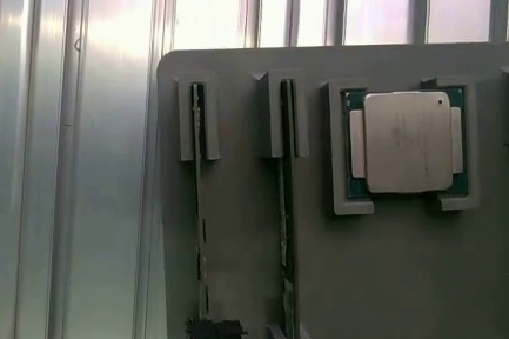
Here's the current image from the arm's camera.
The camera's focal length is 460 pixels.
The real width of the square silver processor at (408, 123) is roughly 4 cm.
